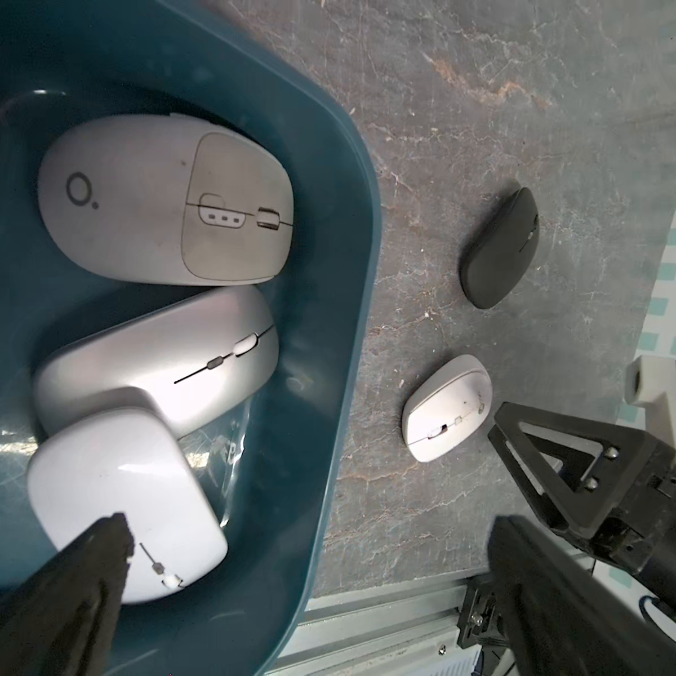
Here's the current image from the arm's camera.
Input: A lid slides in horizontally and hides the silver mouse near [161, 361] only after hiding the black mouse near [499, 249]. From which side of the image does it enter: left or right?
Output: right
Input: Reading the scene right to left like a line of text, which comes first, the black mouse near [499, 249] or the ringed mouse near [161, 198]?
Output: the black mouse
Input: If you cut the picture in two and binned the half without the glossy mouse near [119, 485], which half, left or right, did you bin?
Output: right
Input: Would the silver mouse near [161, 361] need a longer hook than the black mouse near [499, 249] to pull it in to the camera?
Output: no
Input: After mirroring the image left-to-right, which would appear higher, the glossy mouse near [119, 485] or the ringed mouse near [161, 198]?
Output: the ringed mouse
Input: Pushed sideways the long way to the frame's border, which border does the glossy mouse near [119, 485] hit, right or left?
Output: right
